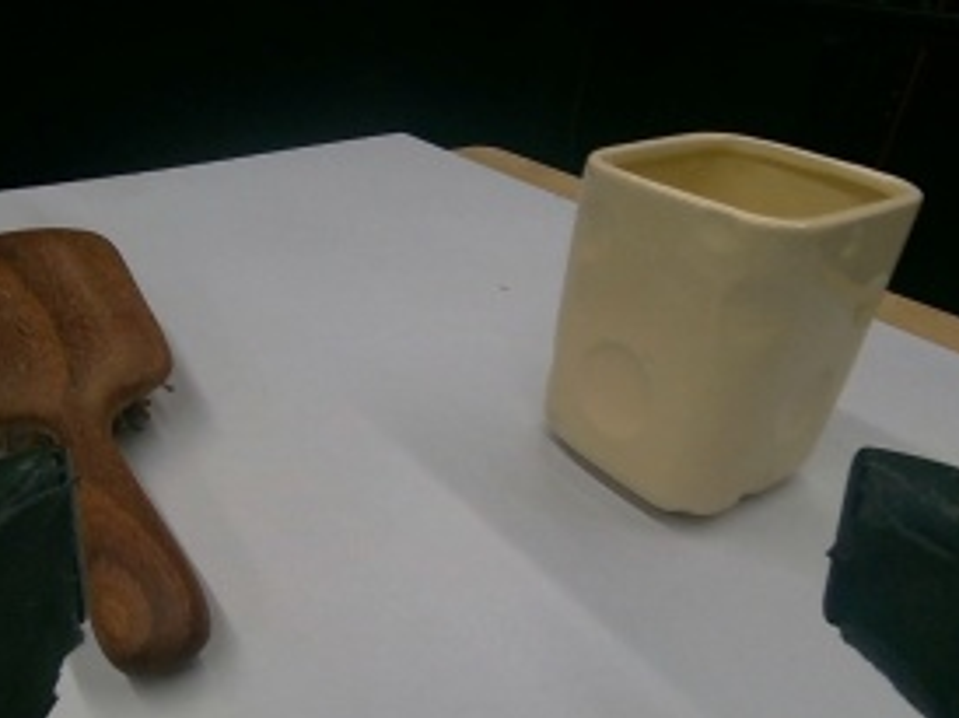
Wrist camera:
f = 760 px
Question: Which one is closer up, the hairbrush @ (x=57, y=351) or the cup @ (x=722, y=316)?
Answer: The cup

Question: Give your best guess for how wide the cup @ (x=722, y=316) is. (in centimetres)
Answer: Approximately 9.8 centimetres

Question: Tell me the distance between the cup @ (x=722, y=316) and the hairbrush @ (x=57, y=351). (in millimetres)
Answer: Approximately 221 millimetres

